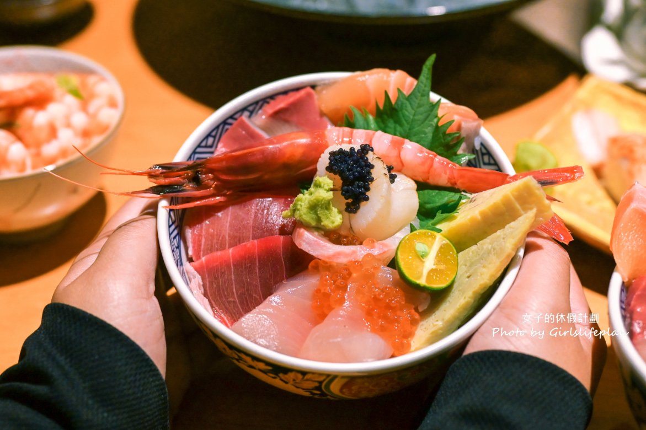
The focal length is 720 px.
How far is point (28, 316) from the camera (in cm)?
40.5
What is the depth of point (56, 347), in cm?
29.9
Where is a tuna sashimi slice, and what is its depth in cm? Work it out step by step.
Position in the image: (245, 274)
Edge pixels: (196, 294), (299, 250)
Apparent size = sqrt((299 - 196)**2 + (294 - 250)**2) = 112 px
Physical size ~ 5.2 cm
Depth = focal length * physical size / apparent size = 720 * 5.2 / 112 = 33.4 cm
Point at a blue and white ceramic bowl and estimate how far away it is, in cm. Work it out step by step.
Position in the image: (297, 366)
Edge pixels: (181, 147), (414, 382)
Apparent size = sqrt((414 - 181)**2 + (382 - 147)**2) = 331 px
Physical size ~ 14.0 cm
Depth = focal length * physical size / apparent size = 720 * 14.0 / 331 = 30.5 cm
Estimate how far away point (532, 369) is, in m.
0.295
